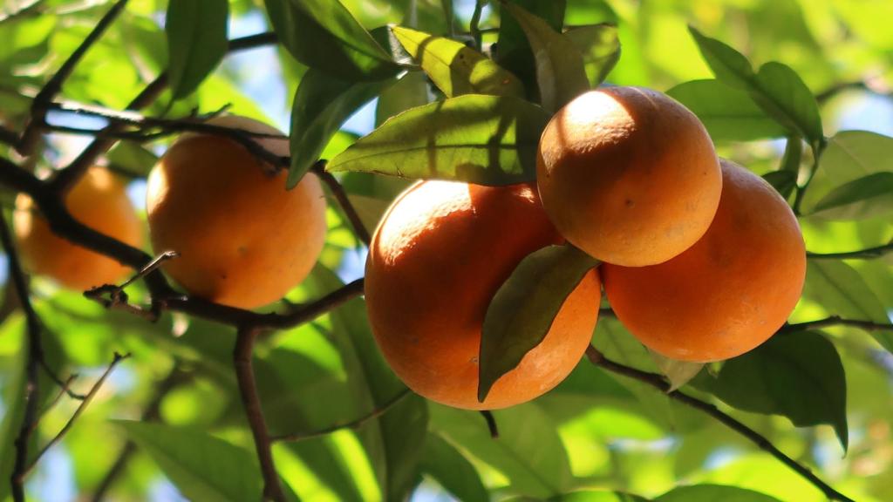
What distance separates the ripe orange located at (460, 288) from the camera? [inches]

around 17.7 in

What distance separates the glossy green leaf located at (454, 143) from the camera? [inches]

around 18.2 in

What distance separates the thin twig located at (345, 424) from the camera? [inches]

around 23.7 in

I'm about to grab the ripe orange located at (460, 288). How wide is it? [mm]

around 75 mm

